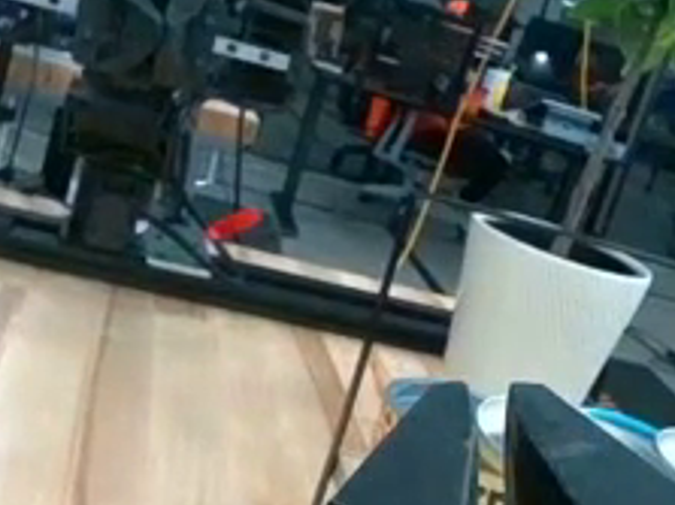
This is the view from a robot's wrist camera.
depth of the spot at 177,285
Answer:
Around 72.7 cm.
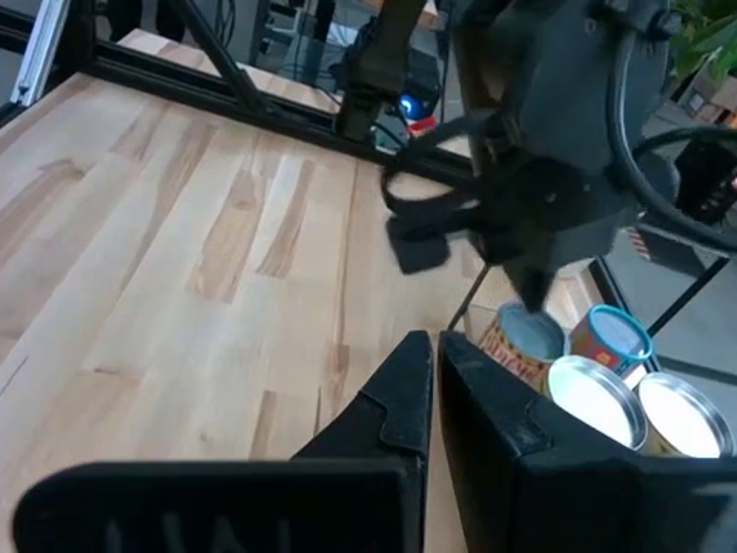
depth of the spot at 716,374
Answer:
Around 205.0 cm.
